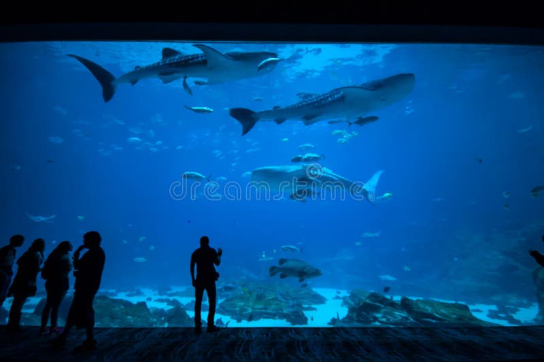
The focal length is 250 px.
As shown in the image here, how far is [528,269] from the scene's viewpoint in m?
18.3

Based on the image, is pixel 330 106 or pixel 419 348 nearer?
pixel 419 348

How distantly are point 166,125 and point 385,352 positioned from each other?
133 feet

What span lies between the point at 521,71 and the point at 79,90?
45.6m

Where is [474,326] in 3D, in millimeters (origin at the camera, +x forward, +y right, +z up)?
(4473, 3668, -2645)

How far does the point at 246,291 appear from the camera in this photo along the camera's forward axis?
1389cm

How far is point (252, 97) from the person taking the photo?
2691 centimetres

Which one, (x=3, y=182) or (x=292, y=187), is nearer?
(x=292, y=187)

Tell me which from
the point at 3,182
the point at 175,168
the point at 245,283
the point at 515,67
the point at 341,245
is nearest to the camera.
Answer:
the point at 245,283

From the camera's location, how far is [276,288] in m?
16.0

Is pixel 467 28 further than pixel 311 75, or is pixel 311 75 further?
pixel 311 75

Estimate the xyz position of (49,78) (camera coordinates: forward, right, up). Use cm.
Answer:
(2622, -2367, 1088)

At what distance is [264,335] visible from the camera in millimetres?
3953

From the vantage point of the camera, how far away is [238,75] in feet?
18.9

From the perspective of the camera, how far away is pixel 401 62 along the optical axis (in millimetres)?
20656

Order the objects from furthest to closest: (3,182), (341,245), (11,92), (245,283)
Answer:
1. (3,182)
2. (341,245)
3. (11,92)
4. (245,283)

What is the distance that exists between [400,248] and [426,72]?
2434 centimetres

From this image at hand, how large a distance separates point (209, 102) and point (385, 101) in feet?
82.6

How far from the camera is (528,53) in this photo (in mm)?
18484

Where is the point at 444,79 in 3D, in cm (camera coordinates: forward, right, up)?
(2506, 1751, 1033)

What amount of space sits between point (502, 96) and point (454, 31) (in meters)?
37.7

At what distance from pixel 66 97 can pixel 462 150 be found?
8855 cm

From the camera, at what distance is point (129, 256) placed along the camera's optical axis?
4600cm
